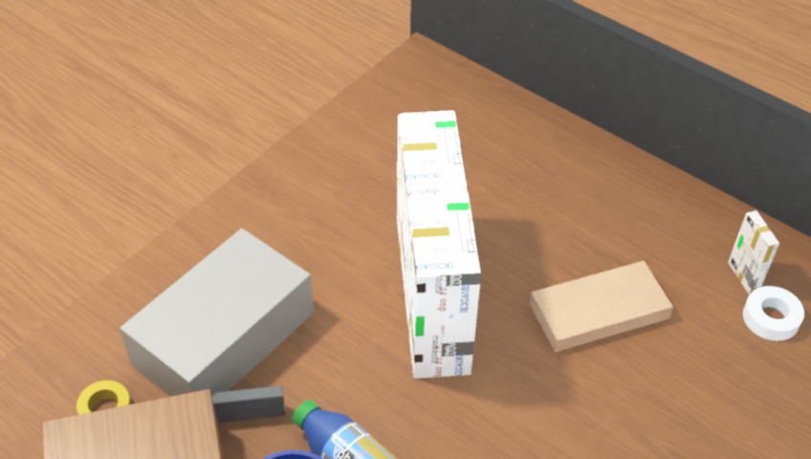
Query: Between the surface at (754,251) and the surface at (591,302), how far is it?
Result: ~19.6 cm
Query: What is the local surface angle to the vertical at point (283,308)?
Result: ~0 degrees
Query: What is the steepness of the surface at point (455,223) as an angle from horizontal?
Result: ~0 degrees
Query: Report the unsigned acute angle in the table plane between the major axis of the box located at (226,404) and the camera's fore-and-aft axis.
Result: ~82 degrees
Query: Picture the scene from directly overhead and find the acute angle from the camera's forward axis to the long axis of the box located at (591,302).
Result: ~70 degrees
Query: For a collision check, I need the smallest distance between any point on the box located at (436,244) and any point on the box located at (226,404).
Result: ~14.3 cm
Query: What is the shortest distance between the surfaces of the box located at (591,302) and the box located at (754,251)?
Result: ~10.5 cm
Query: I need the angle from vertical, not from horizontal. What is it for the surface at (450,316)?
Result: ~0 degrees
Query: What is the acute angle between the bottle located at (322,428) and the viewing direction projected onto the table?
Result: ~47 degrees
